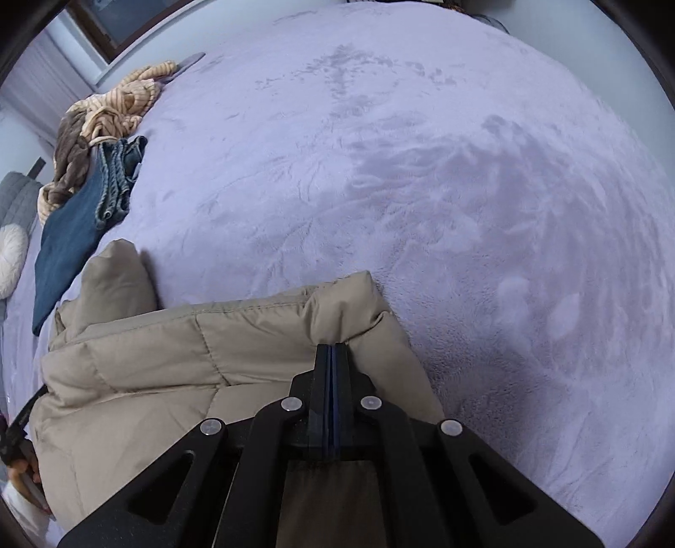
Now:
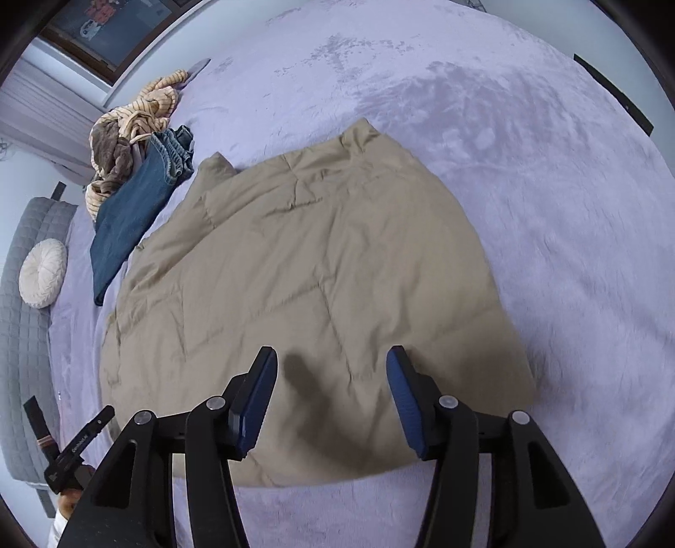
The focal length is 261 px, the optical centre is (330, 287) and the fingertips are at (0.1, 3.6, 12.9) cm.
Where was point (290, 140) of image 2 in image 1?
[222, 231]
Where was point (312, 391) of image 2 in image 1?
out of view
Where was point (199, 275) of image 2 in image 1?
[89, 460]
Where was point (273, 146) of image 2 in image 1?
[196, 235]
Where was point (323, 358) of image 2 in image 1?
out of view
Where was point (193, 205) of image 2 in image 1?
[78, 346]
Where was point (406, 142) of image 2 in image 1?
[432, 303]
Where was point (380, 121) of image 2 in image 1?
[389, 232]
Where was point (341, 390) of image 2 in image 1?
out of view
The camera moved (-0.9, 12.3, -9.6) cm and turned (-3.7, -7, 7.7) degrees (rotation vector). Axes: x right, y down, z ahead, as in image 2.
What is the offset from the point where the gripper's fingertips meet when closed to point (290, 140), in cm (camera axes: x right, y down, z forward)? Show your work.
Match in image 1: (222, 231)
Lens distortion: too large to triangulate
Depth: about 25.6 cm
Right of the camera: about -4.5 cm
Down from the camera: about -16.6 cm
From the fingertips = (right, down, depth) - fingertips = (-4.5, -16.6, 25.6) - (0.1, 3.6, 12.9) = (-4.6, -20.2, 12.7) cm
Between the fingers? no
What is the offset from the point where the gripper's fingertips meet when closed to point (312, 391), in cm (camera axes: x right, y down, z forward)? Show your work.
Match in image 1: out of view, so can't triangulate
Depth: about 14.0 cm
Right of the camera: about -1.0 cm
Down from the camera: about 5.9 cm
From the fingertips = (right, down, depth) - fingertips = (-1.0, 5.9, 14.0) - (0.1, 3.6, 12.9) = (-1.1, 2.3, 1.1) cm
Between the fingers? no
